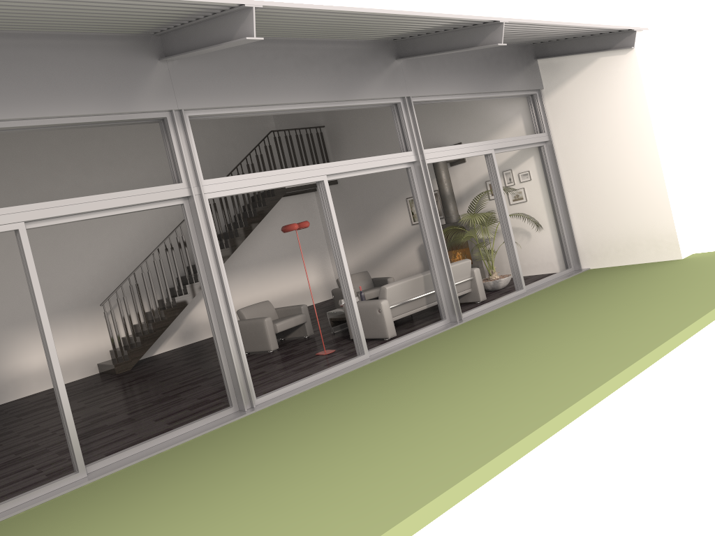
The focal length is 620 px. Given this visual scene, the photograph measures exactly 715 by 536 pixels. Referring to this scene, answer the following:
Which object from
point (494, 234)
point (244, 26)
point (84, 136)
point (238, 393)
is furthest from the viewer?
point (84, 136)

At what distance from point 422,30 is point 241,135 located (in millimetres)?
9070

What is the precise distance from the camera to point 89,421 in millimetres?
7491

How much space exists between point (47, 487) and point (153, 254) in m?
7.05

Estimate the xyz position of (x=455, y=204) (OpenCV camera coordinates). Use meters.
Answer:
(1.82, -0.73, 11.45)

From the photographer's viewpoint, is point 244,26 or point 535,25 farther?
point 535,25

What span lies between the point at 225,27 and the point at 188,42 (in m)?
0.69

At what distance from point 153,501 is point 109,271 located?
860 cm

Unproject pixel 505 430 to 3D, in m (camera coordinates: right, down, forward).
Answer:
(0.98, 1.23, 4.09)

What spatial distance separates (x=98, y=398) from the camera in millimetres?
9002

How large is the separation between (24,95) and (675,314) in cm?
627

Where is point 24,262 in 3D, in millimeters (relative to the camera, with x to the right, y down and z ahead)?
(-2781, 151, 5173)

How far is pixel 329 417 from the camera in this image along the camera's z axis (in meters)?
5.33

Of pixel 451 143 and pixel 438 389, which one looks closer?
pixel 438 389

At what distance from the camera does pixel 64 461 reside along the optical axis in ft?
19.4

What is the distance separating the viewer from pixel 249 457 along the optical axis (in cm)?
476

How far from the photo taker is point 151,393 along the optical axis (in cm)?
835

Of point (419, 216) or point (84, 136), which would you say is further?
point (84, 136)

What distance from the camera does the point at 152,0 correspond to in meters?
4.37

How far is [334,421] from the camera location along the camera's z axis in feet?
17.0

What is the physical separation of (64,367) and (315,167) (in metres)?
7.21

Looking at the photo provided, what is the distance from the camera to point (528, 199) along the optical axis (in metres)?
10.8

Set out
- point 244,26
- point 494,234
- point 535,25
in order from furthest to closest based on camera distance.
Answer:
point 494,234 → point 535,25 → point 244,26
